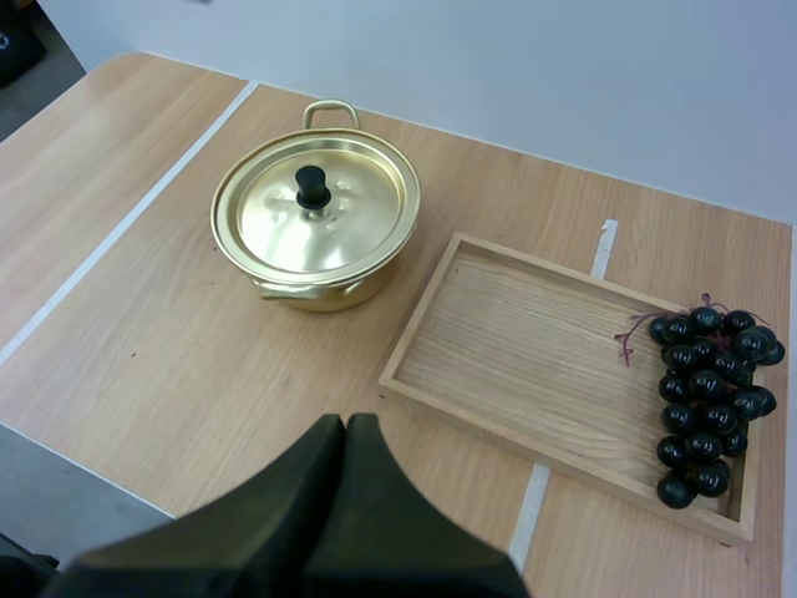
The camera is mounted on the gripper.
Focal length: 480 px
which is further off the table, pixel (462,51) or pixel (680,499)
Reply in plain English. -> Pixel (462,51) is higher.
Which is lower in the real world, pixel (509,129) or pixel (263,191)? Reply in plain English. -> Pixel (509,129) is lower.
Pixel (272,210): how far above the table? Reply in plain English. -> It's 74 mm up.
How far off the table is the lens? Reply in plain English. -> The camera is at 364 mm.
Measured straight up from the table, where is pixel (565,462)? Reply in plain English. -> Its height is 20 mm.
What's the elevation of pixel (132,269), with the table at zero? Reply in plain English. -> Its height is 0 mm.
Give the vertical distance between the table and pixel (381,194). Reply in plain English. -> Its height is 71 mm.
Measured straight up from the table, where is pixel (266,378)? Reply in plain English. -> It's 0 mm up.
